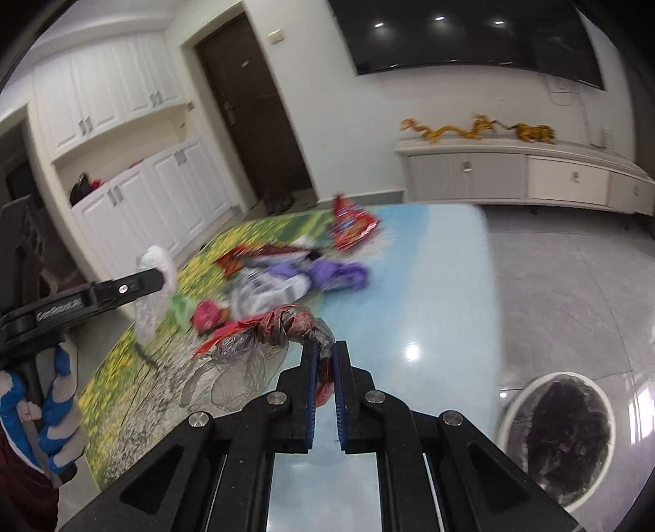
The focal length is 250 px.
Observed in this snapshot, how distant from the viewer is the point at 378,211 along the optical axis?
0.41 meters

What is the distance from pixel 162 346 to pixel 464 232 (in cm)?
46.1

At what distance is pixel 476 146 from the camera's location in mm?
827

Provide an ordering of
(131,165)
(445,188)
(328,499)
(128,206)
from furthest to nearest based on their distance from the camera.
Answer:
(131,165) → (128,206) → (445,188) → (328,499)

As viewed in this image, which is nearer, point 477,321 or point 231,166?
point 477,321

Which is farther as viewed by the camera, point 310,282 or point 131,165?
point 131,165

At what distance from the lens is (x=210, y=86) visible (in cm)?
171.7

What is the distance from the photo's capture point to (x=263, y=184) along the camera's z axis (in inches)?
94.46

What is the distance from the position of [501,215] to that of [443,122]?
582mm

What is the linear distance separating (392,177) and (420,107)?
0.47m

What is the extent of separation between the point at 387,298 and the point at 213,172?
247.0 cm

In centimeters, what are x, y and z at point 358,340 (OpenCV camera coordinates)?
(3.2, 5.1, 22.6)

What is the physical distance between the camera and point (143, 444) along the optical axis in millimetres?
184

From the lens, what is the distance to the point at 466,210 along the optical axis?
334 mm

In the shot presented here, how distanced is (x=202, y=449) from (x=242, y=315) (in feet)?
0.68

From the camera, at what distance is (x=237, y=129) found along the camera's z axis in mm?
2035

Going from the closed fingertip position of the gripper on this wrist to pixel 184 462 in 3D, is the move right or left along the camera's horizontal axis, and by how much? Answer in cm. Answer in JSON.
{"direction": "left", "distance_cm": 3.6}

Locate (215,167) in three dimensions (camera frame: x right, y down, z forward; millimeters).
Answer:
(-1072, -1162, 2139)

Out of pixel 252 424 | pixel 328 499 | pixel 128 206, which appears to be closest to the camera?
pixel 252 424

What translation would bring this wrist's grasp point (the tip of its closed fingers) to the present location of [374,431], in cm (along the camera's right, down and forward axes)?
(1.4, 0.7, -6.5)

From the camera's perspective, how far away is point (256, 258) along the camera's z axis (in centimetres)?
30.1

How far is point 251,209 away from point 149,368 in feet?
7.66

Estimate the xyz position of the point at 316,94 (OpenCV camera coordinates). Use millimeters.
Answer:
(-38, -1094, 1144)

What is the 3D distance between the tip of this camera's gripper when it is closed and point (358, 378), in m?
0.04

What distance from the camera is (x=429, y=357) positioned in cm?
18.8

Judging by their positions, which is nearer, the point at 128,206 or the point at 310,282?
the point at 310,282

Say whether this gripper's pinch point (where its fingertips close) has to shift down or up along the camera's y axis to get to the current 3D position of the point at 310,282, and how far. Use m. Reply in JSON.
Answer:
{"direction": "up", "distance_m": 0.040}
